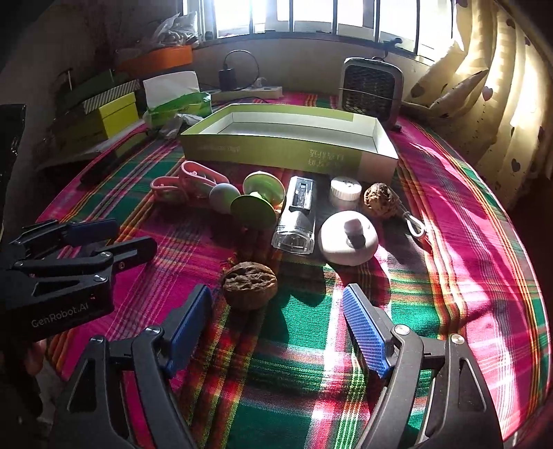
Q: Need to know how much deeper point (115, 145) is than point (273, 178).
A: 18.4 cm
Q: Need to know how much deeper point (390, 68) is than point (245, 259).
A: 9.7 cm
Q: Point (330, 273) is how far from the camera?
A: 13.0 cm
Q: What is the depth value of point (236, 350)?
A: 10.0 cm
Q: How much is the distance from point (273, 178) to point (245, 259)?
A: 6.2 cm
